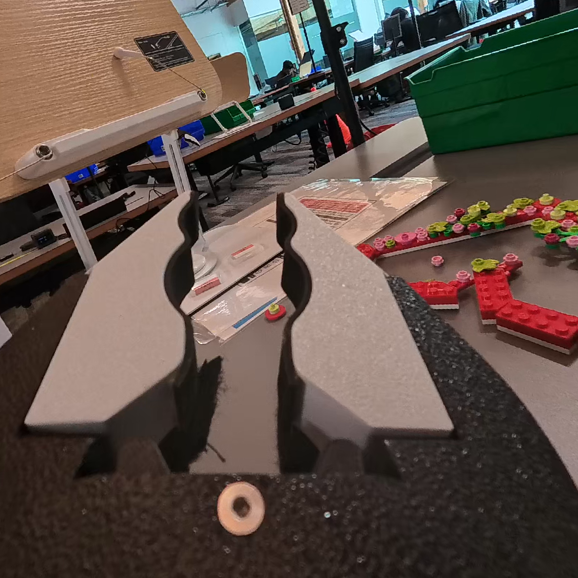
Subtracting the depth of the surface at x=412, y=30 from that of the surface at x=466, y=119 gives -429.1 cm.
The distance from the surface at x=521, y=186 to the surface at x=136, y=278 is 37.1 cm.
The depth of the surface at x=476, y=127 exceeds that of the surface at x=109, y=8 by 12.1 cm.
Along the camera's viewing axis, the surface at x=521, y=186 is 36.1 cm out.
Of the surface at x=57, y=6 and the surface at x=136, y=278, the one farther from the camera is the surface at x=57, y=6.
